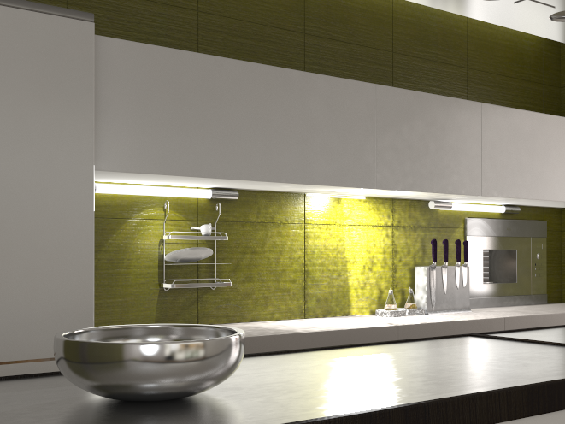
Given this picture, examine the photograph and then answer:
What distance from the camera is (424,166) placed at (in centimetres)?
326

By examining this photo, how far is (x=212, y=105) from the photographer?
105 inches

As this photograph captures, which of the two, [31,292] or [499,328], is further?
[499,328]

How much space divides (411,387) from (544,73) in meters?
3.42

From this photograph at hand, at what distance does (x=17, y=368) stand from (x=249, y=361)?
83 cm

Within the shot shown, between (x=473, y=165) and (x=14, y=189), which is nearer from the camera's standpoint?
(x=14, y=189)

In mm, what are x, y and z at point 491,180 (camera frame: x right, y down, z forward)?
(968, -144, 3501)

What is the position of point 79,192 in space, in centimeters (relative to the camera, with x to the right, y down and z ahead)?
(-60, -6, 226)

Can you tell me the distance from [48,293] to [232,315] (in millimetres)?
1016

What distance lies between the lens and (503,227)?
4.02 metres

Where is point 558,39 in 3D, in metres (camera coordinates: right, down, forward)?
(0.80, -0.50, 2.20)

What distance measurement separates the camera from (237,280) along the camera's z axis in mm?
3089

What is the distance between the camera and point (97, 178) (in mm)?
2665

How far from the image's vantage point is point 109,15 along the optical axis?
9.31 ft

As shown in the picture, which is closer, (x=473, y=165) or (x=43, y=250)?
(x=43, y=250)

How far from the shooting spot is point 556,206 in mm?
4185

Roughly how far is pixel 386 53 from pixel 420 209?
766mm

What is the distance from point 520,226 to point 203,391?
3.22m

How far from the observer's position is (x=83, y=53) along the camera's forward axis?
2286mm

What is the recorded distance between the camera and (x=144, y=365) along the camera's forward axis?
1.11m

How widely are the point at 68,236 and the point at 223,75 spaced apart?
0.84 meters

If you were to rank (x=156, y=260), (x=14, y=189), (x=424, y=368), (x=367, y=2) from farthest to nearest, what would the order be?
(x=367, y=2)
(x=156, y=260)
(x=14, y=189)
(x=424, y=368)

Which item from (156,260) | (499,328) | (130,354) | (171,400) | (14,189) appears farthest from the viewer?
(499,328)
